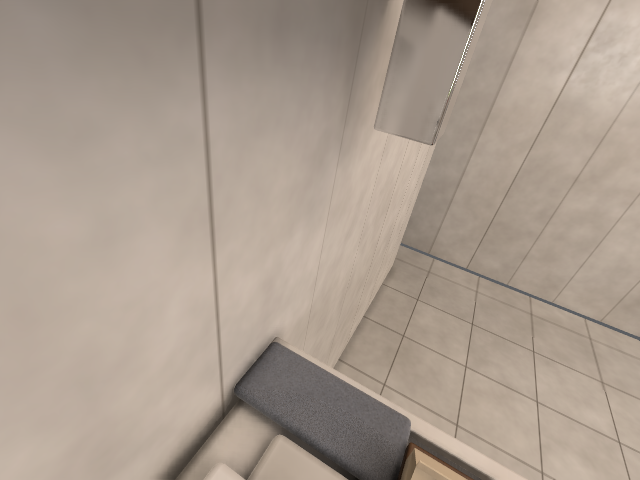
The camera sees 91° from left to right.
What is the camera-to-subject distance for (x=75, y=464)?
0.889ft

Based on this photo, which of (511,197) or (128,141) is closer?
(128,141)

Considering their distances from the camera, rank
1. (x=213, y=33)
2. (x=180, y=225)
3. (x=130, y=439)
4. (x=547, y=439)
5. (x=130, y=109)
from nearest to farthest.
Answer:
1. (x=130, y=109)
2. (x=213, y=33)
3. (x=180, y=225)
4. (x=130, y=439)
5. (x=547, y=439)

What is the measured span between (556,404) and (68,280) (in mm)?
2078

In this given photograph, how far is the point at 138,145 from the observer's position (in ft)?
0.69

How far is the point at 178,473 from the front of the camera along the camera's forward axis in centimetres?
45.7

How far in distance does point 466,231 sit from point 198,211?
2.33 m

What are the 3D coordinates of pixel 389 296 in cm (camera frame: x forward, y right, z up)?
(203.9, 45.3, -36.9)

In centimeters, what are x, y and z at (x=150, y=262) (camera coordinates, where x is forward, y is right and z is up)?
(25.9, -14.1, -1.9)

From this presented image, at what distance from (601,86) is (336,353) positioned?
192.6cm

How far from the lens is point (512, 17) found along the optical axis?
5.468ft

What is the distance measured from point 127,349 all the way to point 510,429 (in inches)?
68.25

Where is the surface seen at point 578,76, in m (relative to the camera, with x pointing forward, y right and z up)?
(1.648, 1.363, 0.862)

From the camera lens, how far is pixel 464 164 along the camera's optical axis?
2.10 metres

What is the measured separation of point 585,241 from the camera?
196.8 centimetres

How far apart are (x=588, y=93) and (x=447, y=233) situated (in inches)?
43.93

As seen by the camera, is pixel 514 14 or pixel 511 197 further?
pixel 511 197

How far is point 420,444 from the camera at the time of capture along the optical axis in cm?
50.0

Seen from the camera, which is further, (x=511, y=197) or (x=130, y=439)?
(x=511, y=197)

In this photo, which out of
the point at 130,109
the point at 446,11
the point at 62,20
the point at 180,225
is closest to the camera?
the point at 62,20

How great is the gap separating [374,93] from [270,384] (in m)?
0.55

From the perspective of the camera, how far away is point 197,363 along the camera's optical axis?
38.7 cm

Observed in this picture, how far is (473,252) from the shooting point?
92.12 inches
